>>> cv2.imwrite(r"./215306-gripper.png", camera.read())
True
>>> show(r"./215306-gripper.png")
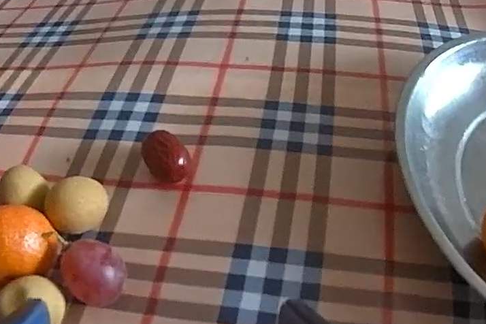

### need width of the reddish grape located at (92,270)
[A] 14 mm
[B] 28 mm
B

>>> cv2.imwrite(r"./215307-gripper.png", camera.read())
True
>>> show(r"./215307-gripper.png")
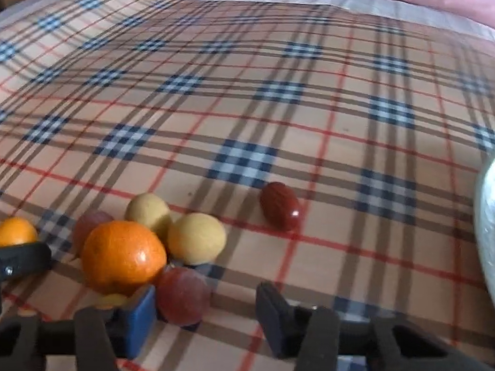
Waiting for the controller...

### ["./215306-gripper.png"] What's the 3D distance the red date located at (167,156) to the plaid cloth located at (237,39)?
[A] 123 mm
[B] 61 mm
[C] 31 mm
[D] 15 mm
A

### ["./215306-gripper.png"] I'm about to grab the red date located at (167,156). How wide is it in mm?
21 mm

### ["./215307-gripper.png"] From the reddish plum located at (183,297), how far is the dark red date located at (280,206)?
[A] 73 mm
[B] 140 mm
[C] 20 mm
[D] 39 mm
A

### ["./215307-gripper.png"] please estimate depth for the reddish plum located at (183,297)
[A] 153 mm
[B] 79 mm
A

